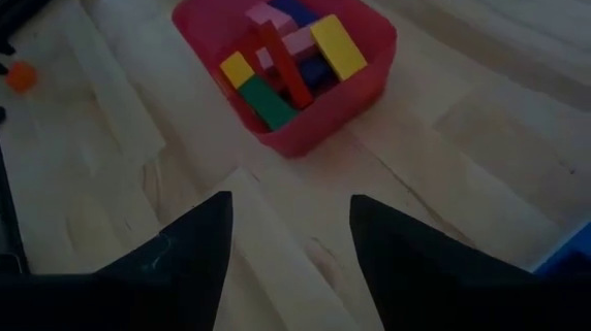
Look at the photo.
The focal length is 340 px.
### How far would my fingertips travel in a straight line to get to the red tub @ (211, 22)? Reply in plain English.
Straight-line range from the fingertips to the red tub: 28.5 cm.

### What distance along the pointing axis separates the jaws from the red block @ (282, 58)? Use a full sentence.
Along where the gripper points, the separation between its tips and the red block @ (282, 58) is 18.9 cm.

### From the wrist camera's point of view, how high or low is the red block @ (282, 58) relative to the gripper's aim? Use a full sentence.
The gripper's vertical error to the red block @ (282, 58), expressed in its own frame, is 2.7 cm up.

